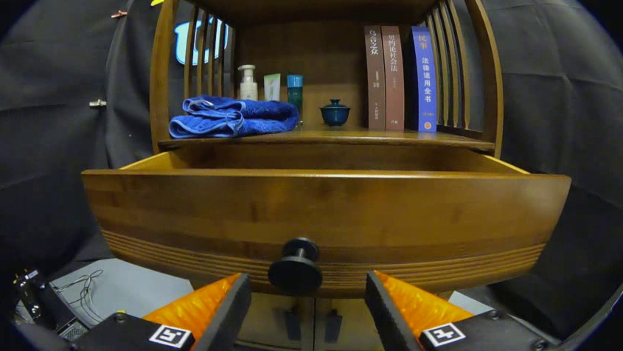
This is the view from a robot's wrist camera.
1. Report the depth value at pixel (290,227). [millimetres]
170 millimetres.
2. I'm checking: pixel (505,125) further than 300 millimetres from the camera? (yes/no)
Yes.
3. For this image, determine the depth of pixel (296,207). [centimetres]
16.5 centimetres.
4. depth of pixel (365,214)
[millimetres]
162 millimetres.
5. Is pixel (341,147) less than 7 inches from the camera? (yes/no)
No.
